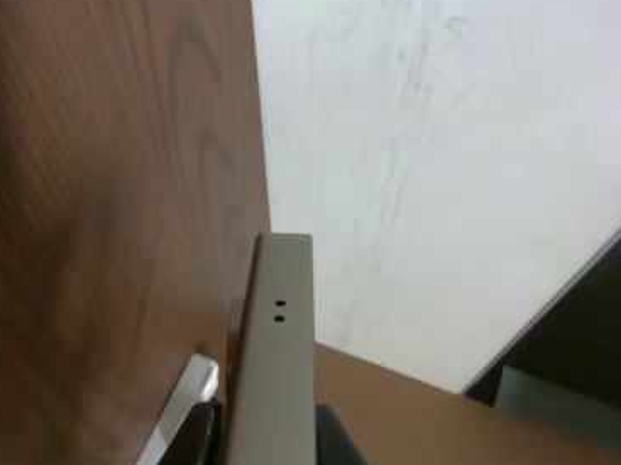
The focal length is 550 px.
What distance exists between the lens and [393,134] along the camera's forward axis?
0.517 meters

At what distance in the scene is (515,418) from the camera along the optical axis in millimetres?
976

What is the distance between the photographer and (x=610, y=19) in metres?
0.359

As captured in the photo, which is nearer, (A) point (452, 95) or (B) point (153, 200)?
(B) point (153, 200)

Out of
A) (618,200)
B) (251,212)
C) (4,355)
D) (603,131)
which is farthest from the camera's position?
(251,212)

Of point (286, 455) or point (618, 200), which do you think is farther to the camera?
point (618, 200)

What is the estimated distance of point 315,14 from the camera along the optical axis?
0.437 meters

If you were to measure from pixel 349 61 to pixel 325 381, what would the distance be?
2.194ft

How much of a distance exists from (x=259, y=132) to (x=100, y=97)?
0.295 metres

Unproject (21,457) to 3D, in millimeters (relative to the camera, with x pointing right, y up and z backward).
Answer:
(-188, -146, -341)

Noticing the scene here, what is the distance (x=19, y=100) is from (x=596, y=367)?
1.008 m

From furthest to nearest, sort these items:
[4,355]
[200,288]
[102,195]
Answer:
[200,288]
[102,195]
[4,355]

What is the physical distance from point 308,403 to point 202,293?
1.680 feet

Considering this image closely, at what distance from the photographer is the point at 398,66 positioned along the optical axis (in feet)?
1.475

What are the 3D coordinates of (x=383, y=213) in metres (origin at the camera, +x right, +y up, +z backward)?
(0.081, 0.021, -0.631)

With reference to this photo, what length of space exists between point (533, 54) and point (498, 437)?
0.744 m

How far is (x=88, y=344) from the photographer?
0.377 metres

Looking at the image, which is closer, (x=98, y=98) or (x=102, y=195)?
(x=98, y=98)

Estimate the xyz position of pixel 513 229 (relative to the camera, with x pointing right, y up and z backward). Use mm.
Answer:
(203, 3, -564)

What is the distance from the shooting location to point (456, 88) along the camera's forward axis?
1.470 feet

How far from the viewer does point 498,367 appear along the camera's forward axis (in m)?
0.966

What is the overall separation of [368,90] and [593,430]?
81.5 centimetres

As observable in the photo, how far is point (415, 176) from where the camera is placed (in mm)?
556
